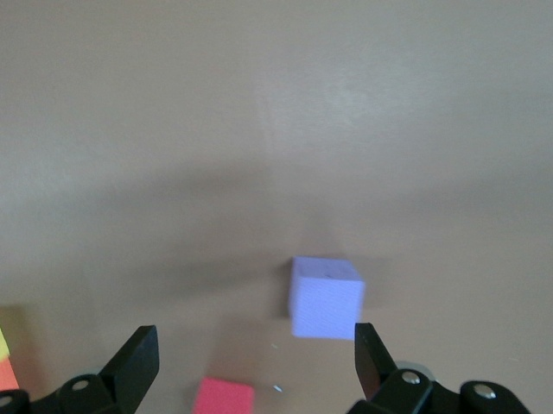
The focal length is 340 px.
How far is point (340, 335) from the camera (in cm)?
31.7
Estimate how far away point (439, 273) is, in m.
0.37
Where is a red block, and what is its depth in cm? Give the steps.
Location: (219, 397)
Opposite edges: (197, 395), (253, 395)
Span in pixels = 253 − 197 = 56 px
Actual span ≈ 6.3 cm
Distance from the camera = focal length × actual span ÷ span in pixels = 340 × 6.3 ÷ 56 = 38.2 cm
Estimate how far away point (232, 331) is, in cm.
37.7
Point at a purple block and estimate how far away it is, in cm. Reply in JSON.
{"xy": [327, 291], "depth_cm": 30.9}
